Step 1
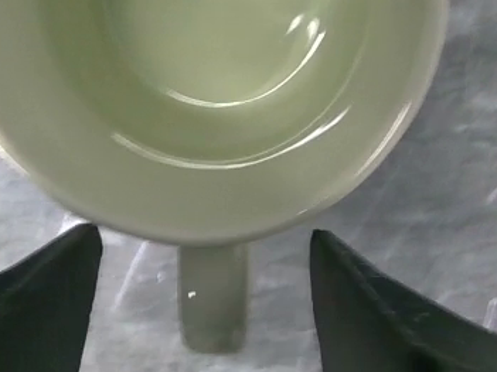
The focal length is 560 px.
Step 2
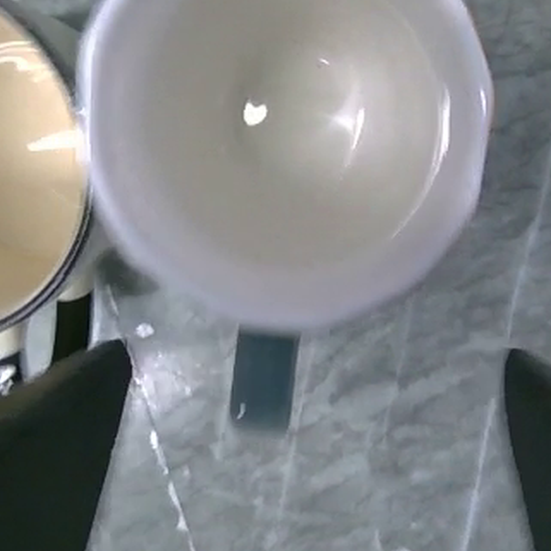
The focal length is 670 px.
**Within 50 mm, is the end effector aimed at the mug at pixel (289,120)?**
Yes

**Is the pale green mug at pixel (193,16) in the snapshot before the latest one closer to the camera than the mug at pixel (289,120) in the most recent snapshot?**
Yes

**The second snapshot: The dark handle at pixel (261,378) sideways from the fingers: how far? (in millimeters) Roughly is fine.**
Left by 13 mm

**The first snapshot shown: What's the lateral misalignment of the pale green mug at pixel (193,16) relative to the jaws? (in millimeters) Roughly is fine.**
Left by 6 mm

